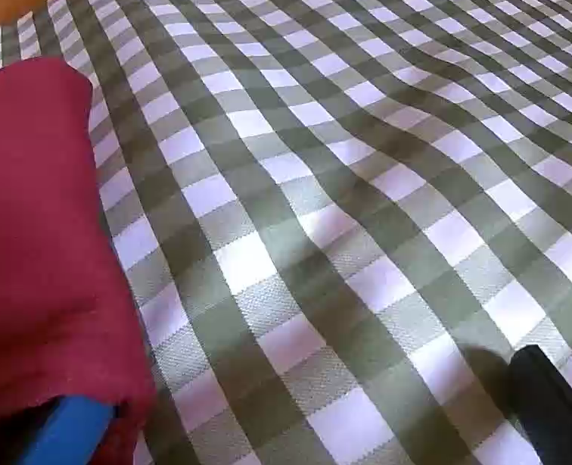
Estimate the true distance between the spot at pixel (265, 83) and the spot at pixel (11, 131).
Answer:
Just about 104 millimetres.
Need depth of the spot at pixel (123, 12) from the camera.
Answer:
It's about 234 millimetres away.
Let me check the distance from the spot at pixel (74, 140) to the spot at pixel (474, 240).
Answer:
That's roughly 137 millimetres.
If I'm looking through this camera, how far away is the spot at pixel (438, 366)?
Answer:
104 millimetres, roughly.
